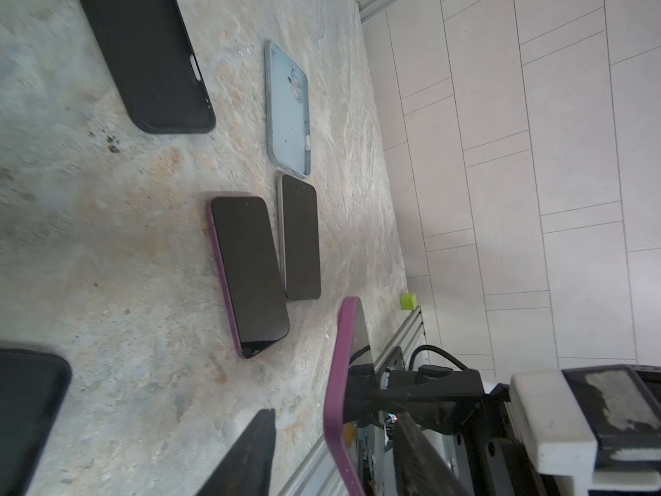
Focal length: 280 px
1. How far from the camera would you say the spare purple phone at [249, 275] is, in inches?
10.8 in
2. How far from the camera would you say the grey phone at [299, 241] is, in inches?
13.9 in
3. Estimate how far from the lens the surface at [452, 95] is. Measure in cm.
66.8 cm
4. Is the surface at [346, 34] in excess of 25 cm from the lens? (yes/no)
Yes
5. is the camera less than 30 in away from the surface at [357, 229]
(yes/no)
Yes
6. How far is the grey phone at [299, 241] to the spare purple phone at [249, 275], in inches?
3.7 in
